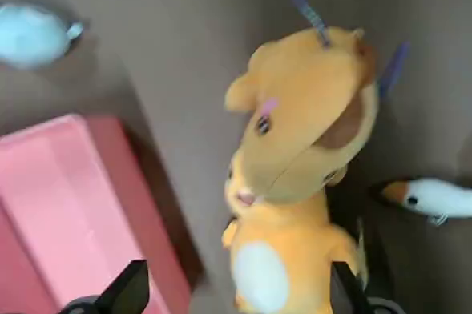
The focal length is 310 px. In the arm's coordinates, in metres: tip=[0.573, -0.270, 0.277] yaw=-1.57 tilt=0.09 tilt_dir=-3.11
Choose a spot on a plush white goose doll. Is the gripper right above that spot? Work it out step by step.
Plush white goose doll: pixel (437, 199)
Where the gripper would land: (250, 194)
Gap right in the image ~ 0.241 m
Gap up in the image ~ -0.051 m
Image right, in the arm's axes = (cos(yaw), sin(yaw)) = (cos(-1.57), sin(-1.57)) = (0.001, -1.000)
Image up, in the arm's axes = (-sin(yaw), cos(yaw)) = (1.000, 0.001)
Move = gap right * image right + gap up * image up = 0.241 * (0.001, -1.000) + (-0.051) * (1.000, 0.001) = (-0.051, -0.241) m
Goal = tip + move = (0.573, -0.270) + (-0.051, -0.241) = (0.522, -0.511) m
Length of the move = sqrt((-0.051)**2 + (-0.241)**2) = 0.246 m
Lined up (within 0.02 m)? 0.246 >= 0.02, so no
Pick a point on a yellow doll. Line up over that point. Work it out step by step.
Yellow doll: pixel (284, 247)
Where the gripper would land: (250, 194)
Gap right in the image ~ 0.034 m
Gap up in the image ~ -0.081 m
Image right, in the arm's axes = (cos(yaw), sin(yaw)) = (cos(-1.57), sin(-1.57)) = (0.001, -1.000)
Image up, in the arm's axes = (-sin(yaw), cos(yaw)) = (1.000, 0.001)
Move = gap right * image right + gap up * image up = 0.034 * (0.001, -1.000) + (-0.081) * (1.000, 0.001) = (-0.081, -0.034) m
Goal = tip + move = (0.573, -0.270) + (-0.081, -0.034) = (0.492, -0.304) m
Length of the move = sqrt((-0.081)**2 + (-0.034)**2) = 0.088 m
Lined up before moving (within 0.02 m)? 0.088 >= 0.02, so no
